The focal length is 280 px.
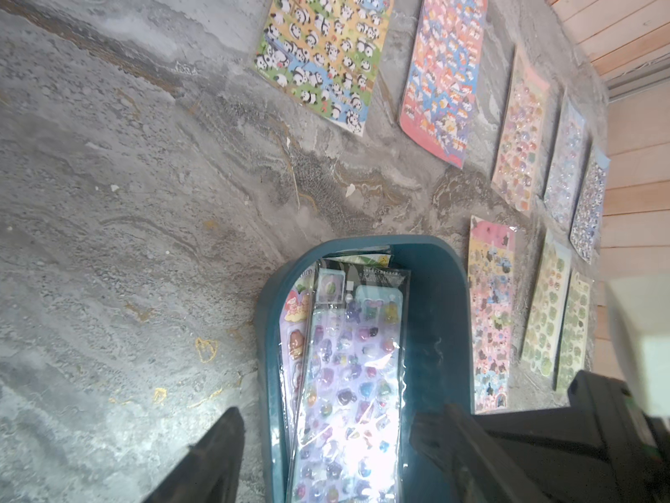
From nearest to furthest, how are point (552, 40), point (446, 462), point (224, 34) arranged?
point (446, 462) < point (224, 34) < point (552, 40)

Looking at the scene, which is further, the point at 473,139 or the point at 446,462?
the point at 473,139

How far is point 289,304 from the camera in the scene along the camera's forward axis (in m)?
0.203

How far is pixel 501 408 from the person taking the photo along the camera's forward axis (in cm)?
35.4

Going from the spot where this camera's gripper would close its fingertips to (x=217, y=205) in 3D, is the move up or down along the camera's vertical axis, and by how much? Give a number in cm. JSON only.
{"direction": "up", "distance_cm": 8.0}

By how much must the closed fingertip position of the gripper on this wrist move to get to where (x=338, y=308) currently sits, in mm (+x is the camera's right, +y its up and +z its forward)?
(0, 10, 128)

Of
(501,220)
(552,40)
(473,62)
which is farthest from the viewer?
(552,40)

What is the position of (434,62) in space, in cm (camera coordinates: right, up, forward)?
(10.3, 18.1, 29.1)

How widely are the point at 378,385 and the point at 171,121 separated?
23.6 centimetres

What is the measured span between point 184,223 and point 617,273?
78.1 centimetres

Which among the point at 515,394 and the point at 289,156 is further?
the point at 515,394

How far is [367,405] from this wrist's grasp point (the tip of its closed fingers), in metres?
0.159

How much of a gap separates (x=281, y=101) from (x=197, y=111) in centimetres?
5.8

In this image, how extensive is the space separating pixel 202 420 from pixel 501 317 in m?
0.347

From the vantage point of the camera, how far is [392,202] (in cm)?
26.3

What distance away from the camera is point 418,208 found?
11.04 inches

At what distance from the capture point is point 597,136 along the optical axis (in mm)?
532

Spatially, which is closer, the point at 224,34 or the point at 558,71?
the point at 224,34

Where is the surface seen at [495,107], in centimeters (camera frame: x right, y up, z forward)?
(20.3, 17.0, 35.3)

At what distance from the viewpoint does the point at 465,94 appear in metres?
0.312

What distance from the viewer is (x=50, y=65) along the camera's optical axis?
14.8cm

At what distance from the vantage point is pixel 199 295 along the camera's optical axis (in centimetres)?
18.1

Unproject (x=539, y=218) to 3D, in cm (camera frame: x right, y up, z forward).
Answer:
(30.6, 4.6, 41.4)

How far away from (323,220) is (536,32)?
17.60 inches

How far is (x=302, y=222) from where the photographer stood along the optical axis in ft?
0.712

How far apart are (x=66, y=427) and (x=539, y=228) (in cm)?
53.2

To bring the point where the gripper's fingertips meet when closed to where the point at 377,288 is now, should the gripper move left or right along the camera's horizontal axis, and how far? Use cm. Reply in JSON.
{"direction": "right", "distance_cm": 3.3}
